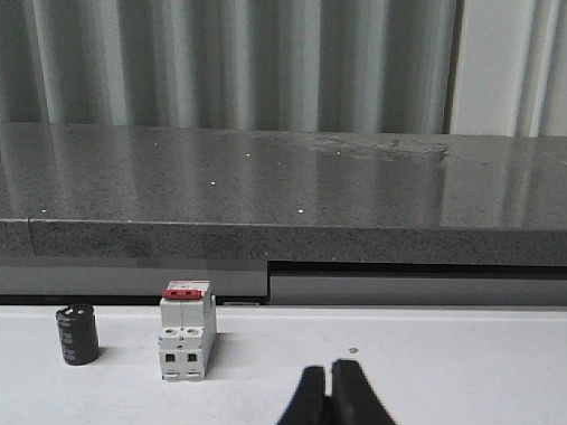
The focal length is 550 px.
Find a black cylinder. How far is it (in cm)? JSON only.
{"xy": [75, 319], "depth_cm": 46.6}
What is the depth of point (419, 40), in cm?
105.8
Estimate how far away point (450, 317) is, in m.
0.583
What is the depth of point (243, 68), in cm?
104.8
